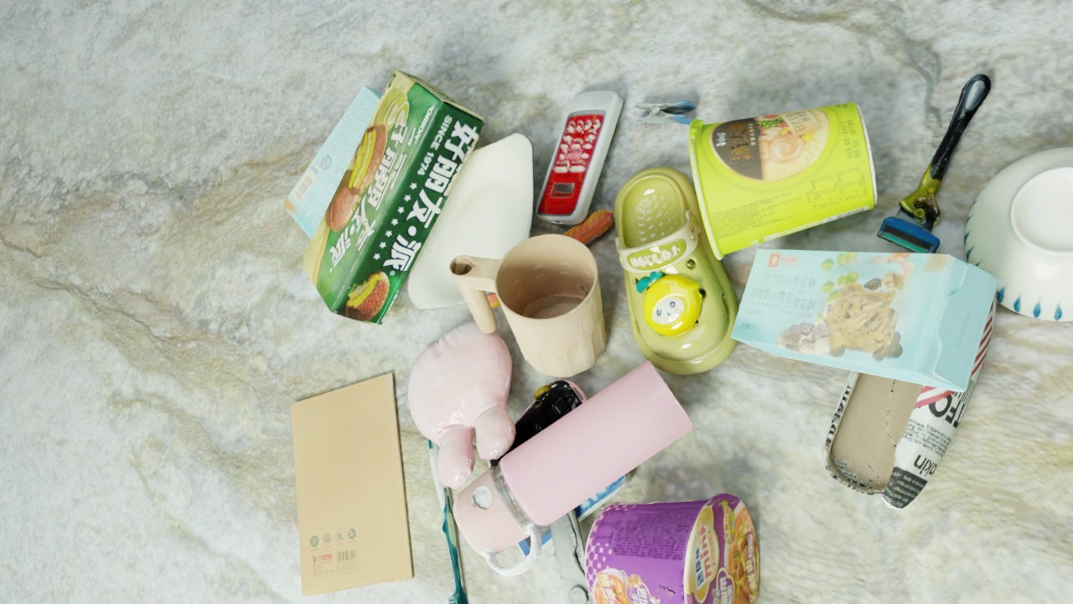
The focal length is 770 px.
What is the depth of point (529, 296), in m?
0.615
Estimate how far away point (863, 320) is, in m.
0.504
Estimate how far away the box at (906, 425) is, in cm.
53.5
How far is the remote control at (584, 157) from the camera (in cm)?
72.2
